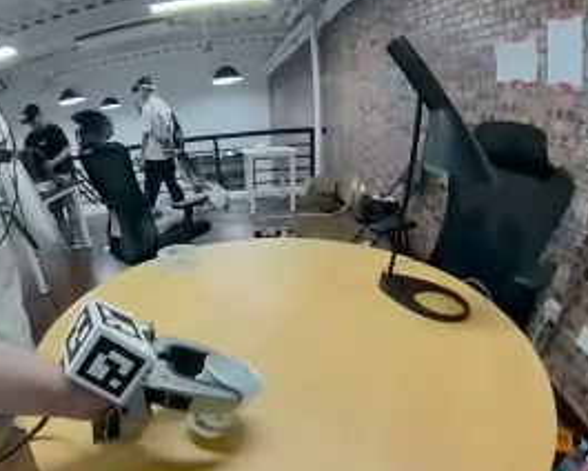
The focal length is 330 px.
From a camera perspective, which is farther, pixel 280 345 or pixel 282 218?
pixel 282 218

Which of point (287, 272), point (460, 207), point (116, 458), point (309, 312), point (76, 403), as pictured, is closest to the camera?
point (76, 403)

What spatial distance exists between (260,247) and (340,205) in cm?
357.7

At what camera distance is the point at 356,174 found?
4051 millimetres

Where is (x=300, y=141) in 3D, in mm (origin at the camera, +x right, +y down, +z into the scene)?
(126, -1401, 5232)

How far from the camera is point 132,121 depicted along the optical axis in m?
4.996

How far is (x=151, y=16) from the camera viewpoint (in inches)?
160.20

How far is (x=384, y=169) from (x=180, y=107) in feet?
11.585

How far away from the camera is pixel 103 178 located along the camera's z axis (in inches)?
60.56

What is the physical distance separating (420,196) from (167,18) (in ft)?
13.218

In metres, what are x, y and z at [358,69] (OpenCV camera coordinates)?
(0.723, -1.721, 3.637)

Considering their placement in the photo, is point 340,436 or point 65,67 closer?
point 340,436

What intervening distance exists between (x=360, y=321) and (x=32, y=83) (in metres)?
6.262

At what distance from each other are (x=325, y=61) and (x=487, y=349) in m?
4.644

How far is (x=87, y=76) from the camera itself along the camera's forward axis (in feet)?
15.411

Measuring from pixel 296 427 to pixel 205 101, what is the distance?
574.3cm

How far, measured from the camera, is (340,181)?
4.533m

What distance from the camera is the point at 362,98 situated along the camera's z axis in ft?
11.936

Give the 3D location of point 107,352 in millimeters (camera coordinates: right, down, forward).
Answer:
(-157, 97, 243)

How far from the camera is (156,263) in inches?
36.24

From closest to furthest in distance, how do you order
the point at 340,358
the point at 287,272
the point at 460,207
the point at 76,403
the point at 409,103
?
the point at 76,403
the point at 340,358
the point at 287,272
the point at 460,207
the point at 409,103

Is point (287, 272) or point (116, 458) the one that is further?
point (287, 272)

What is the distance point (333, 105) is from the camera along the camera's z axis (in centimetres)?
447.8
